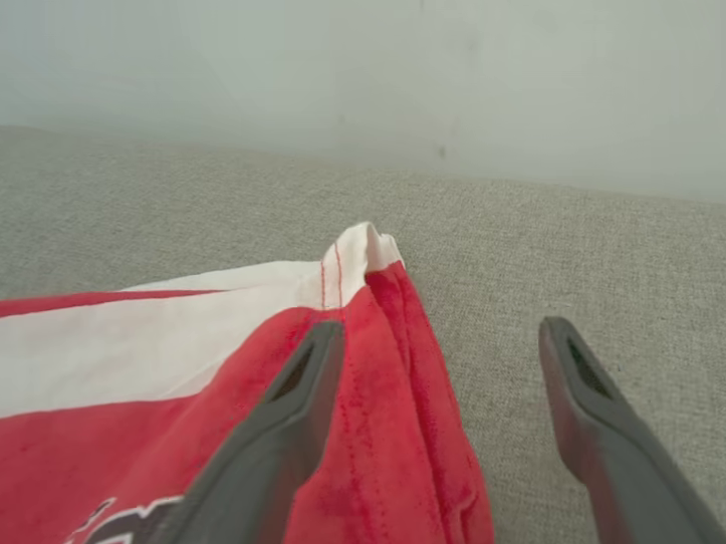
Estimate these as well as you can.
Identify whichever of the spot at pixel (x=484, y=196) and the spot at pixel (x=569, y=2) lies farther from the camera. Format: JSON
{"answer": "spot at pixel (x=569, y=2)"}
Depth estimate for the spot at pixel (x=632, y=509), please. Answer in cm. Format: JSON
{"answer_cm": 6.0}
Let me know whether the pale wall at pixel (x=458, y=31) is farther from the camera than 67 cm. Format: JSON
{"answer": false}
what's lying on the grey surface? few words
a red and white cloth item
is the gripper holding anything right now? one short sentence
No, the jaws are open with nothing gripped between them.
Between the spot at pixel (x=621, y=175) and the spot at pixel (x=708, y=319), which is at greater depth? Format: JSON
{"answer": "spot at pixel (x=621, y=175)"}
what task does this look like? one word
Folding
